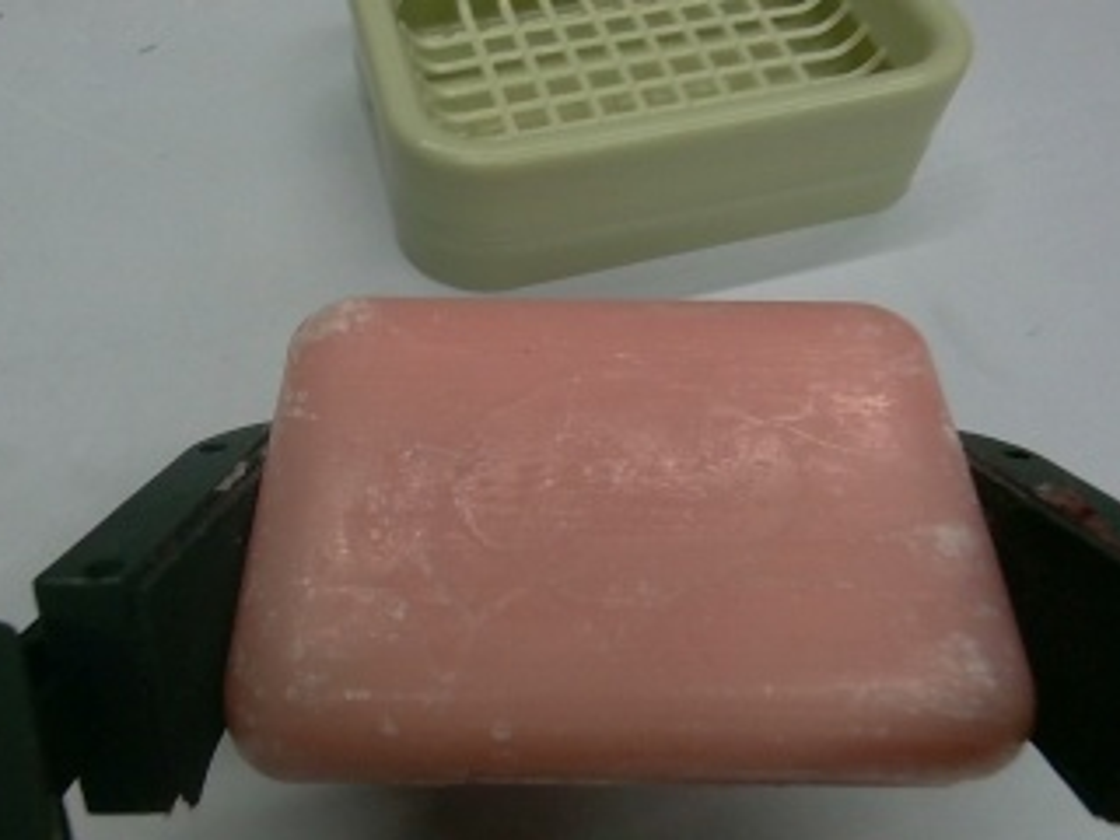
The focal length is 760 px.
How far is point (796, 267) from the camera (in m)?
0.165
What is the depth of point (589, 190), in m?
0.144
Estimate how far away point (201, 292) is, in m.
0.159
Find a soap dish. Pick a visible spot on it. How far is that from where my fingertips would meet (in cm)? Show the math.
Where the fingertips would meet: at (594, 463), depth ≈ 11.2 cm
Soap dish: at (610, 131), depth ≈ 13.8 cm
Ahead = object depth − fingertip depth = 13.8 − 11.2 = 2.6 cm
Right of the fingertips ≈ 0.6 cm
Down from the fingertips ≈ -5.9 cm
Straight-line distance = √(ahead² + right² + down²) = √(2.6² + 0.6² + (-5.9)²) = 6.5 cm
